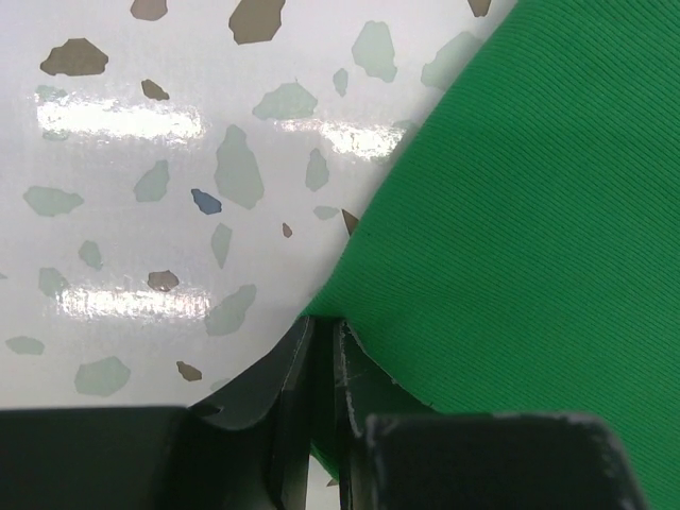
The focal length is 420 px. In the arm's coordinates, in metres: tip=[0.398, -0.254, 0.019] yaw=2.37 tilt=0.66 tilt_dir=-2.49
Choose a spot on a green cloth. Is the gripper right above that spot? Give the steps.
Green cloth: at (506, 276)
Where the gripper would land: (323, 326)
Error right in the image ≈ 0.060 m
Error up in the image ≈ 0.020 m
Image right, in the arm's axes = (cos(yaw), sin(yaw)) = (cos(2.37), sin(2.37)) = (-0.717, 0.697)
Image up, in the arm's axes = (-sin(yaw), cos(yaw)) = (-0.697, -0.717)
Move = error right × image right + error up × image up = 0.060 × (-0.717, 0.697) + 0.020 × (-0.697, -0.717) = (-0.057, 0.027) m
Goal = tip + move = (0.398, -0.254) + (-0.057, 0.027) = (0.341, -0.227) m
Length of the move = √((-0.057)² + 0.027²) = 0.063 m
Lined up (within 0.02 m)? 0.063 ≥ 0.02, so no
